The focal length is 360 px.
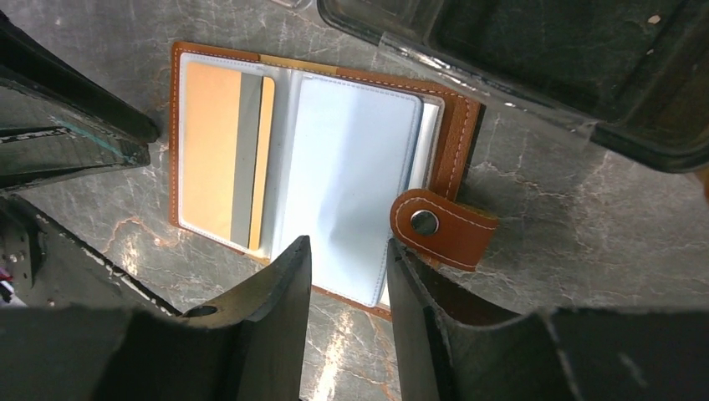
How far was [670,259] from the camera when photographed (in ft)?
0.37

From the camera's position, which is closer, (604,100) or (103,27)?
(604,100)

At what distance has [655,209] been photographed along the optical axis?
0.370 ft

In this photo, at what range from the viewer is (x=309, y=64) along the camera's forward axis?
15.6 cm

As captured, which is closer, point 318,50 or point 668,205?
point 668,205

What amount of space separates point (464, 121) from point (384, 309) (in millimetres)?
90

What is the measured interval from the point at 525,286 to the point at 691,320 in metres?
0.11

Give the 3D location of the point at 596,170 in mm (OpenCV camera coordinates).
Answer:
(80, -10, 118)

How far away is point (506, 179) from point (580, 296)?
0.163ft

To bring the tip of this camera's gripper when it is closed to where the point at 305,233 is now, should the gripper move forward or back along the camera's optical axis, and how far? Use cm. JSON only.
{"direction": "forward", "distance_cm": 1.9}

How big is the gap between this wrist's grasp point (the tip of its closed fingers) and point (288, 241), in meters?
0.04

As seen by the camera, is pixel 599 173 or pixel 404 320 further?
pixel 599 173

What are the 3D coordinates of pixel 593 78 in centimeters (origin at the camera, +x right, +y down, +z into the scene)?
(7.6, -3.9, 11.3)

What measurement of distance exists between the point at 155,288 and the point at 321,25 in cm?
21.3

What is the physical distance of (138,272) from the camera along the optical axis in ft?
0.86

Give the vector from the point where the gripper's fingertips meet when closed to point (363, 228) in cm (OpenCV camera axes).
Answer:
(0.6, -0.5, 0.5)

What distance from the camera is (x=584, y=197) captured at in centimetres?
12.1

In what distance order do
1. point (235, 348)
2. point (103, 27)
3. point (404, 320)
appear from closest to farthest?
point (235, 348) → point (404, 320) → point (103, 27)

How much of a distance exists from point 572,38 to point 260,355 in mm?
126

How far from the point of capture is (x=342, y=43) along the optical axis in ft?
0.49

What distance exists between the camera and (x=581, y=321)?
3.3 cm

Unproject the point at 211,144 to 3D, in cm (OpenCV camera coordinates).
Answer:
(-7.1, -2.9, 18.1)

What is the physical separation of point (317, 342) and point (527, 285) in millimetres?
111

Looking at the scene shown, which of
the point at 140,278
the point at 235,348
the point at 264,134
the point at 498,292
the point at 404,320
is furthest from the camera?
the point at 140,278

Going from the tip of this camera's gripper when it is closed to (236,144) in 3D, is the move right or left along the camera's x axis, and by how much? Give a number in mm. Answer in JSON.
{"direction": "left", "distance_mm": 55}

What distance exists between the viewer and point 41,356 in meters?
0.03

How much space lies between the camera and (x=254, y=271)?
20.3 cm
